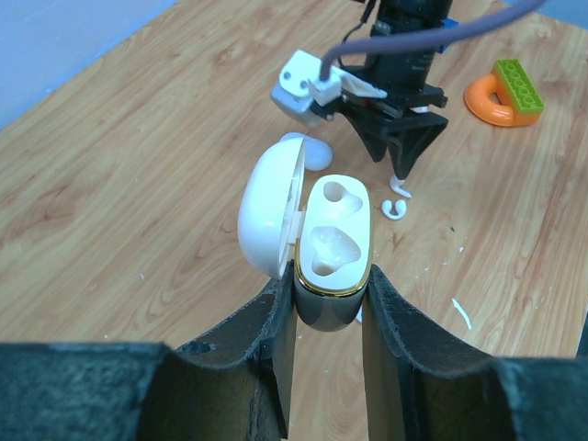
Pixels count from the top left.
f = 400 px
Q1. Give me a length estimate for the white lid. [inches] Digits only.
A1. 1.5

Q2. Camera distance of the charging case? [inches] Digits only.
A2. 4.6

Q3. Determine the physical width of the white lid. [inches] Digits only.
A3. 0.6

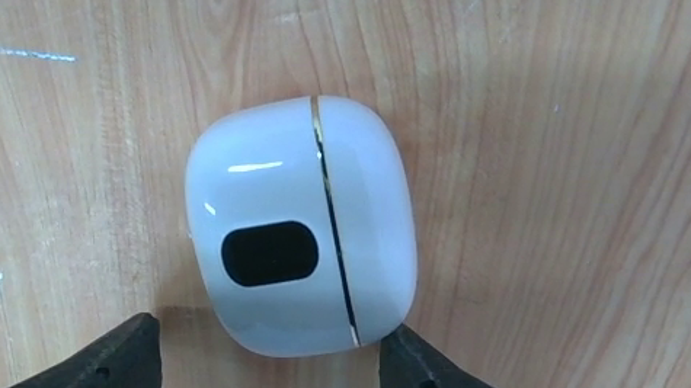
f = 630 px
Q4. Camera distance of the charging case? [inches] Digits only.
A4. 4.6

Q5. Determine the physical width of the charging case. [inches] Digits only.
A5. 1.7

